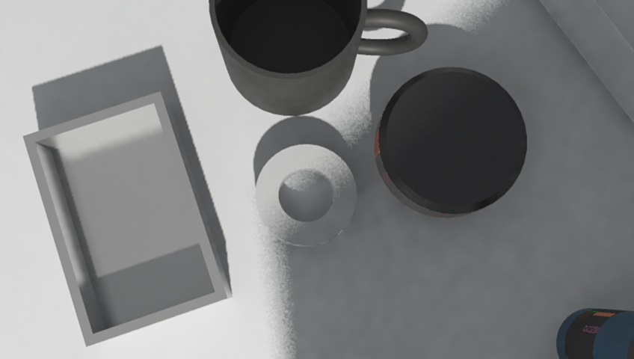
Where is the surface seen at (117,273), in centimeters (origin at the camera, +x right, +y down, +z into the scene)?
(-11.7, 5.5, 46.5)

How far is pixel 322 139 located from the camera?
1.581ft

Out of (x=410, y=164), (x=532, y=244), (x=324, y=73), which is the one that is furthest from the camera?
(x=532, y=244)

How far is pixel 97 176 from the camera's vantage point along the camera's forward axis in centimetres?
47.3

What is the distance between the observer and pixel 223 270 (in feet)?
1.53

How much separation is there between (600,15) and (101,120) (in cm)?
29.8

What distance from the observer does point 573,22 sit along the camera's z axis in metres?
0.47

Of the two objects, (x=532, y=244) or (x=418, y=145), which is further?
(x=532, y=244)

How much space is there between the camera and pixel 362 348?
46.6cm

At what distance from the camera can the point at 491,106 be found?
0.45m

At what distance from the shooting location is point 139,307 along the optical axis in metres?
0.46

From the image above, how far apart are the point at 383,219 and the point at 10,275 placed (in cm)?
22.3

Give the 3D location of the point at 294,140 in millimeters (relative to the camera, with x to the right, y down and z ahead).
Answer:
(-14, -23, 481)

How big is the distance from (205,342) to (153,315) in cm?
4.4

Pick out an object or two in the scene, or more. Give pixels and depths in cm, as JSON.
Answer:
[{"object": "can", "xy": [450, 142], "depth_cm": 44.8}, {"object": "mug", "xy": [303, 47], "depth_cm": 48.5}, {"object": "tray", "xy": [126, 218], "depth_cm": 47.0}]

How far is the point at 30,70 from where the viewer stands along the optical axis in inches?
19.03

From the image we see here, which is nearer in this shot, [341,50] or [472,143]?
[472,143]

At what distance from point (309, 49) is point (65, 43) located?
0.491 feet
